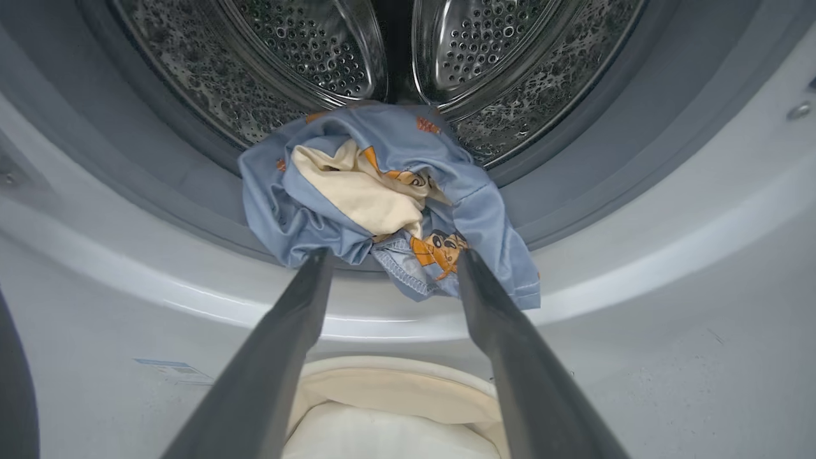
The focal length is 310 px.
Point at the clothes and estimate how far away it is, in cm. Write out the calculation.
Pixel: (382, 190)
Endpoints: (244, 188), (503, 210)
Apparent span = √((503 - 244)² + (210 - 188)²) = 260 px
True span ≈ 16.1 cm
Distance = focal length × true span / apparent span = 310 × 16.1 / 260 = 19.2 cm
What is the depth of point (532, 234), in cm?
19.7
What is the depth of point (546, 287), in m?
0.245
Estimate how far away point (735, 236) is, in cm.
17.6
